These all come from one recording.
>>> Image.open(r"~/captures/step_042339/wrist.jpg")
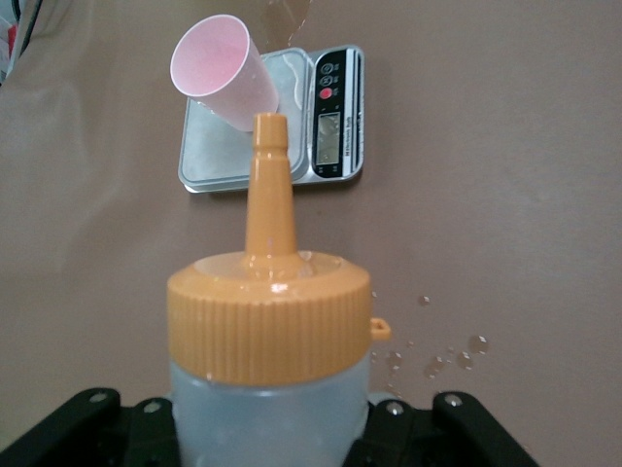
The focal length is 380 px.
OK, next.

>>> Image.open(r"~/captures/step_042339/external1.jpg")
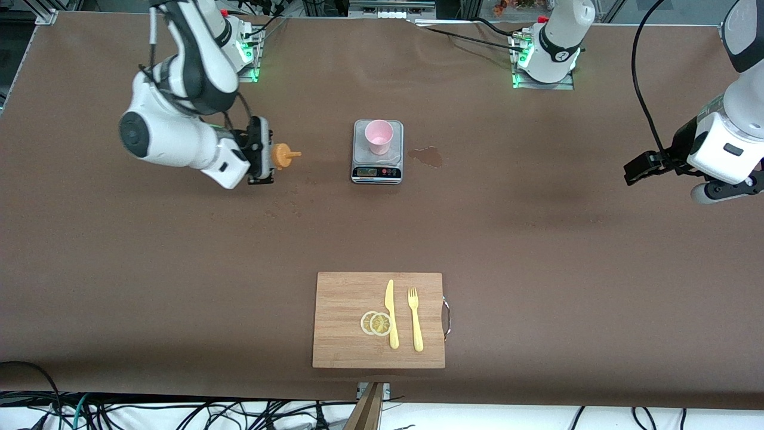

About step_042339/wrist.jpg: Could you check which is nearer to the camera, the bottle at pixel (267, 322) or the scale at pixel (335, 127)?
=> bottle
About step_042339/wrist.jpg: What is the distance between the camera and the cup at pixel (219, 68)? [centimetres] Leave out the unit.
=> 34.5
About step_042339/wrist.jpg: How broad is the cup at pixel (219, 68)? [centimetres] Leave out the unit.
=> 7.0
